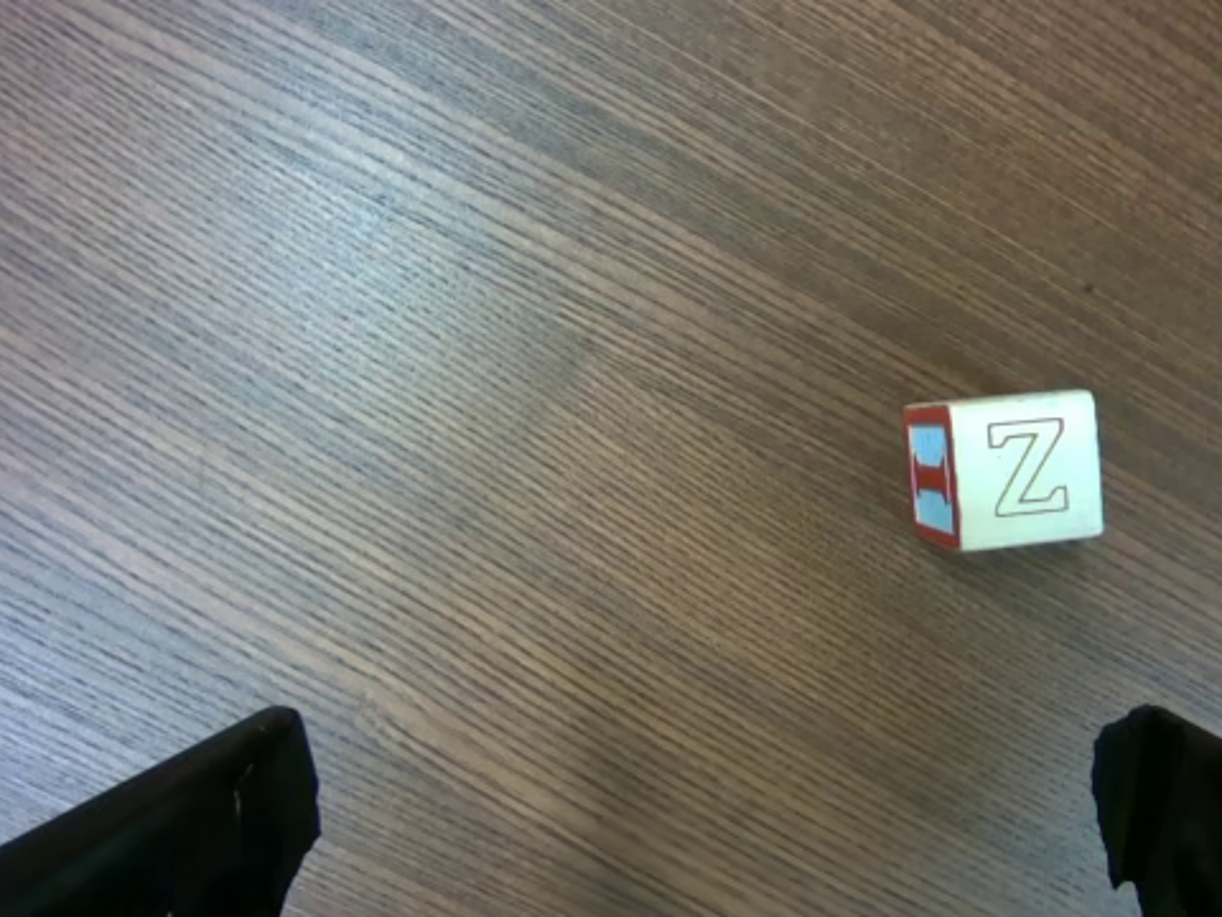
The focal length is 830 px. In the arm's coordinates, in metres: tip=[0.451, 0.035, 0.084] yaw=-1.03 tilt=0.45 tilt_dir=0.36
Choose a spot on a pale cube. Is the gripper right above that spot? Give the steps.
Pale cube: at (1004, 449)
Going straight down, the gripper lands at: (681, 601)
Gap right in the picture: about 0.062 m
Gap up in the picture: about 0.036 m
Picture right, in the arm's axes = (cos(yaw), sin(yaw)) = (cos(-1.03), sin(-1.03)) = (0.515, -0.857)
Picture up, in the arm's axes = (-sin(yaw), cos(yaw)) = (0.857, 0.515)
Move = gap right * picture right + gap up * picture up = 0.062 * (0.515, -0.857) + 0.036 * (0.857, 0.515) = (0.063, -0.035) m
Target = tip + move = (0.451, 0.035) + (0.063, -0.035) = (0.514, 0.000) m
Length of the move = sqrt(0.063^2 + (-0.035)^2) = 0.072 m
Lined up (within 0.02 m)? 0.072 >= 0.02, so no
